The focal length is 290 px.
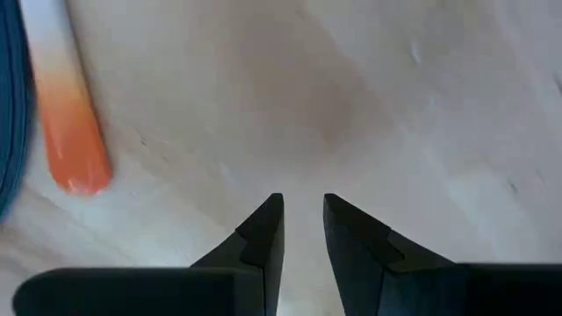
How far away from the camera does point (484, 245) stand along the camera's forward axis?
13.3 centimetres

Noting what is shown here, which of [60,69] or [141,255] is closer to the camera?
[60,69]

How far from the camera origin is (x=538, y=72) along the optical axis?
99 millimetres

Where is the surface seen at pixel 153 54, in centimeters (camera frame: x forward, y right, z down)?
(9.7, -4.3, -3.6)

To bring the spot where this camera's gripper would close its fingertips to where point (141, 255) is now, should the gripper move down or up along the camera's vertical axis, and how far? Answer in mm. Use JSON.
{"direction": "down", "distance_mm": 27}

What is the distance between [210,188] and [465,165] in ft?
0.345

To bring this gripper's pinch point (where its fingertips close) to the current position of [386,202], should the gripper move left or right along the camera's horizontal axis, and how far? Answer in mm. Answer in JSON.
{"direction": "right", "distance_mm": 36}

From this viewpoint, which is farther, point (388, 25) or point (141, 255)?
point (141, 255)

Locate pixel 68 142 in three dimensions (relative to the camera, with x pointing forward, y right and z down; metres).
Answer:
(0.106, -0.080, -0.006)

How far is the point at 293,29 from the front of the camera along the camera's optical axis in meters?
0.092

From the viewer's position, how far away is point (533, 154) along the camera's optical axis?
113 millimetres

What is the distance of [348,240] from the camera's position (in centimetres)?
7.8

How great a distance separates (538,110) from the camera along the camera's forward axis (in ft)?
0.345

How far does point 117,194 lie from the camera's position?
0.121 m

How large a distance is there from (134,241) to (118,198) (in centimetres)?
2.3

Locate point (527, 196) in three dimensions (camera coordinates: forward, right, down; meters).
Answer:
(0.121, 0.107, 0.016)

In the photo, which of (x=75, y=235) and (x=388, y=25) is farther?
(x=75, y=235)

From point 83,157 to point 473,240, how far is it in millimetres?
173

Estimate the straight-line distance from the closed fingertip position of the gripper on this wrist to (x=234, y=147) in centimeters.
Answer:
3.7

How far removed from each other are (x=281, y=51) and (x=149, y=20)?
0.044 metres

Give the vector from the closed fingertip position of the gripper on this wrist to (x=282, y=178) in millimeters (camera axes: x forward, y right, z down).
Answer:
(7, -9, -11)

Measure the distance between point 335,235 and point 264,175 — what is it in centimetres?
4.0

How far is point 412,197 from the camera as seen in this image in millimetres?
122

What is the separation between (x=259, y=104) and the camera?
0.104m

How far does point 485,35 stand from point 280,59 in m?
0.069
